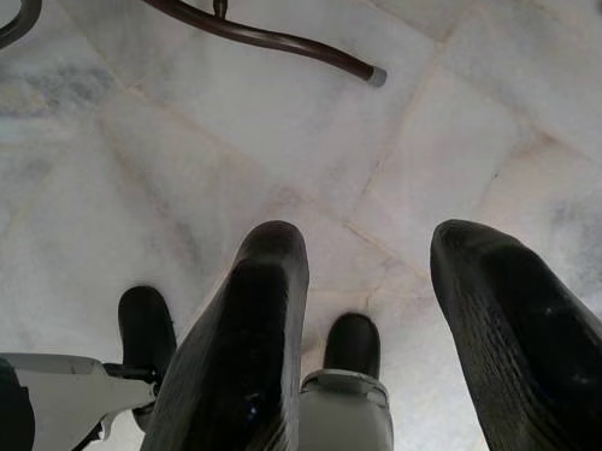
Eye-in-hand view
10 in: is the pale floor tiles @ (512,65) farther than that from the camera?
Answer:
Yep
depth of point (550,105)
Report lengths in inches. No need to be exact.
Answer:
It's roughly 25 in from the lens.
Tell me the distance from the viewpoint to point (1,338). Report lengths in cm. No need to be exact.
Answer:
Roughly 72 cm.
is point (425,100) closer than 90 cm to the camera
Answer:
Yep
